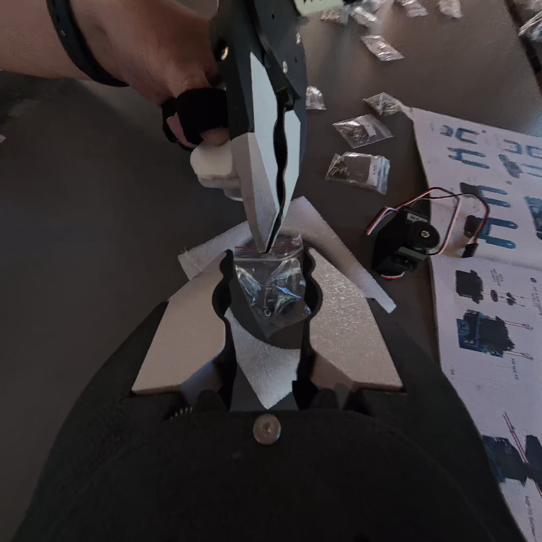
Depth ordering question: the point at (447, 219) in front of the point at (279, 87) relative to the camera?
no
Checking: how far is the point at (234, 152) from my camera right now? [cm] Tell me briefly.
It's about 12.4 cm away.
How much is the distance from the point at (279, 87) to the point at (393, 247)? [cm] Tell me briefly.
It comes to 13.4 cm.
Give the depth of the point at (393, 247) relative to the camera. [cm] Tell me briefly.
16.6 cm.
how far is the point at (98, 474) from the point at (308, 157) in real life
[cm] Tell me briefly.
About 25.5 cm apart.
